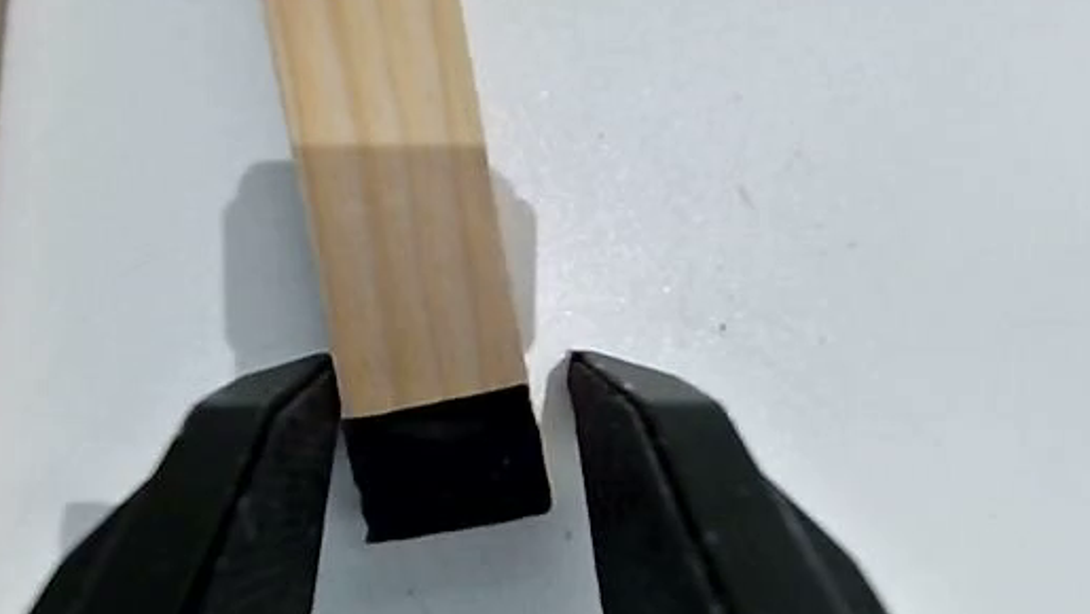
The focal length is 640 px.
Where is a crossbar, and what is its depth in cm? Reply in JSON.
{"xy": [377, 60], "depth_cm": 9.1}
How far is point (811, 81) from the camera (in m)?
0.106
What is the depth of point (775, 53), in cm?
10.6
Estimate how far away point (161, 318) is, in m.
0.105
